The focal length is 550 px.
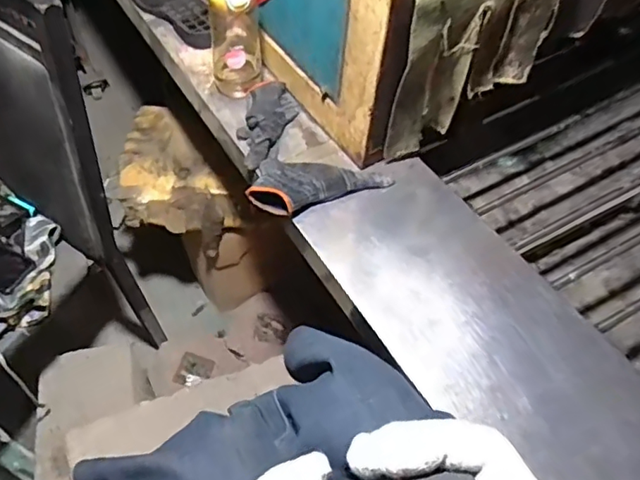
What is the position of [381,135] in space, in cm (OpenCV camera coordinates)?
(7.6, -13.5, 72.4)

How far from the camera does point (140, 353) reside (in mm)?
1285

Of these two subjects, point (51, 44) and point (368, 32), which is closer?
point (368, 32)

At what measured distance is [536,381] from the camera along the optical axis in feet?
2.030

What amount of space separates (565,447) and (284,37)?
24.11 inches

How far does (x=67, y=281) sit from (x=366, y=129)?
0.619 meters

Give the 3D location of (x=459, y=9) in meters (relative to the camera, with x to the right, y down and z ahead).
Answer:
(0.146, -0.249, 0.612)

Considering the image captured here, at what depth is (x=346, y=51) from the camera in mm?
667

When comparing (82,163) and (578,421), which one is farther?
(82,163)

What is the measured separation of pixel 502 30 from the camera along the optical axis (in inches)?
26.81

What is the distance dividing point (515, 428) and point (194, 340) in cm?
89.1

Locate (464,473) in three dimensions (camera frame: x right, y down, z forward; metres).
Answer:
(0.063, 0.106, 0.265)

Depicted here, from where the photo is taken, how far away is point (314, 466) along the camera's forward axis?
283mm

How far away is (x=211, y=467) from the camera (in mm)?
425

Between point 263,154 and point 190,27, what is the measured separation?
0.346 meters

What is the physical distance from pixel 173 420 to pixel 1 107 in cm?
63.1

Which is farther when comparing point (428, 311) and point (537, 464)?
point (428, 311)

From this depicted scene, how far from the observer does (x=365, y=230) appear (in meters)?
0.712

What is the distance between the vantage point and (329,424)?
1.477ft

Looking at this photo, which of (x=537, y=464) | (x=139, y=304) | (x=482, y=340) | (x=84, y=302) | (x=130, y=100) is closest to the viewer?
(x=537, y=464)

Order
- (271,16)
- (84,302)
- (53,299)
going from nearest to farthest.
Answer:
1. (271,16)
2. (53,299)
3. (84,302)

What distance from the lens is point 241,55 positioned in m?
0.795

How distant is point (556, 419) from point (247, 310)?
0.889 meters
